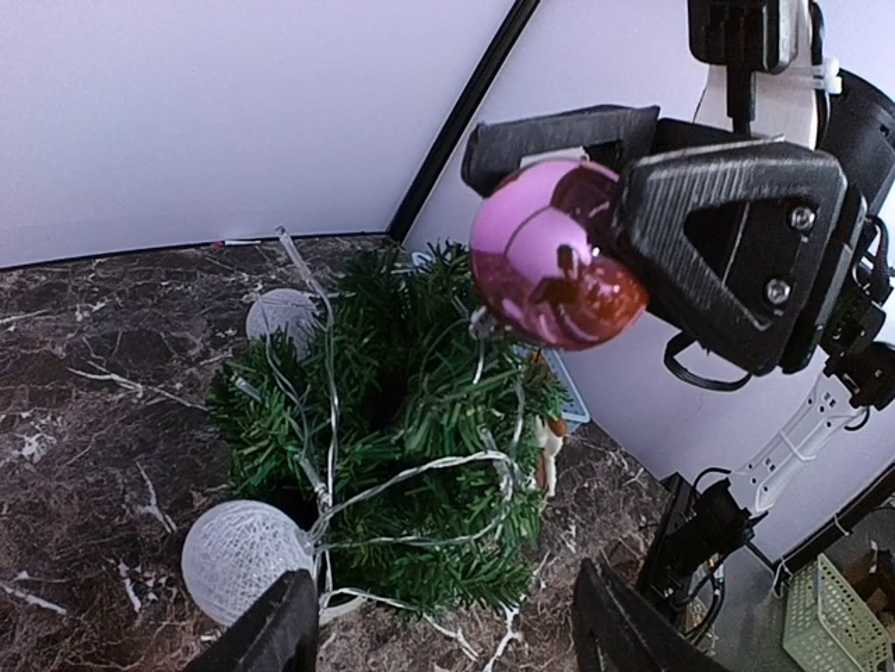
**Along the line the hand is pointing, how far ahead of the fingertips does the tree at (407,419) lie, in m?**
0.084 m

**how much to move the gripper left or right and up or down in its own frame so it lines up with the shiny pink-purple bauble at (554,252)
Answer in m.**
0.022 m to the right; 0.063 m up

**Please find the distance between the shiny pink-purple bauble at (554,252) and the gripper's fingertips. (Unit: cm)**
7.6 cm

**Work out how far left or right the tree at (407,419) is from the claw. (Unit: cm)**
1.3 cm to the left

